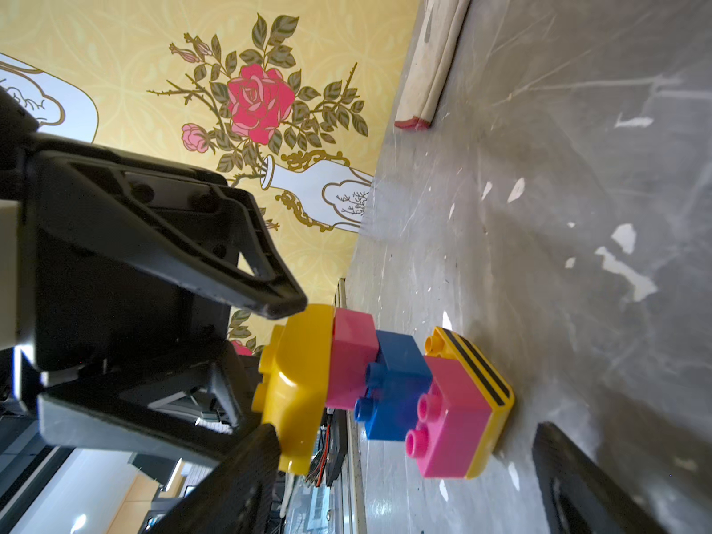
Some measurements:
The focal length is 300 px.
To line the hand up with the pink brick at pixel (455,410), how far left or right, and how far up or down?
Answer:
Right: 1.7 centimetres, up: 0.5 centimetres
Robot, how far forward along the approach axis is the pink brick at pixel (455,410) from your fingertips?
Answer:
0.6 centimetres
